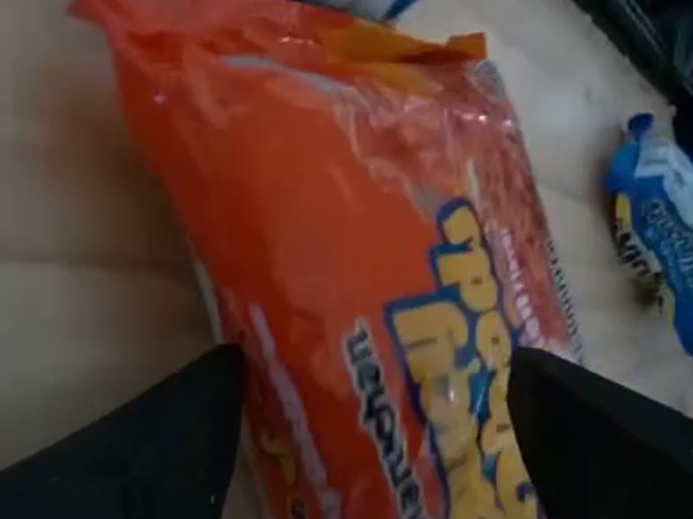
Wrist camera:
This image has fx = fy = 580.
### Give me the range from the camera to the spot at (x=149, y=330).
0.098 metres or so.

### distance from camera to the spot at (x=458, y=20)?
Around 0.201 metres.

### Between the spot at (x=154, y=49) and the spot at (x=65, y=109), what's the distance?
Just about 0.018 metres.

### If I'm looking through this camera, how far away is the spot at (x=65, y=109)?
Roughly 0.093 metres.

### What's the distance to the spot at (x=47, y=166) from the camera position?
Around 0.089 metres.

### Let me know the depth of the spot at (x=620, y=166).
It's 0.306 metres away.

